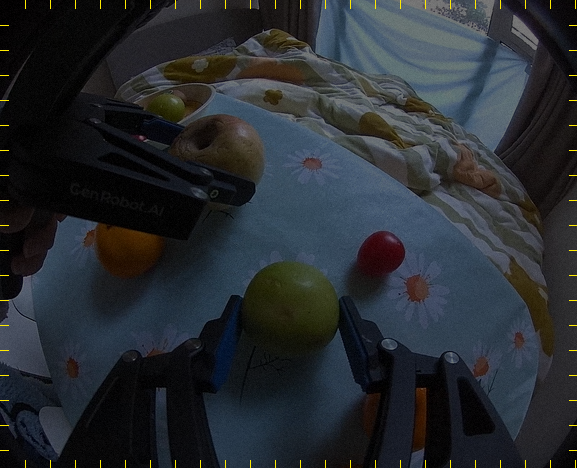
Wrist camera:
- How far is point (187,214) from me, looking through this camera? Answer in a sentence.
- It's 0.070 metres away.
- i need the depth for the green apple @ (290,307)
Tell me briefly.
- 0.092 metres from the camera.
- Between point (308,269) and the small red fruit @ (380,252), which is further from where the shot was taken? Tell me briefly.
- Farther: the small red fruit @ (380,252)
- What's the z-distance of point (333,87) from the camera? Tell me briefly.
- Roughly 0.671 metres from the viewpoint.
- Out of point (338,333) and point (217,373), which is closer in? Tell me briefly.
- Should be point (217,373).
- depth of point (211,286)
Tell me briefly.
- Approximately 0.144 metres.
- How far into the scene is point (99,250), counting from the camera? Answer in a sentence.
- The camera is 0.108 metres from point (99,250).
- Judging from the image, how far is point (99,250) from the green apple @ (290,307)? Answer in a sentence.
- My estimate is 0.131 metres.
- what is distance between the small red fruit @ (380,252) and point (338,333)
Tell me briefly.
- approx 0.058 metres
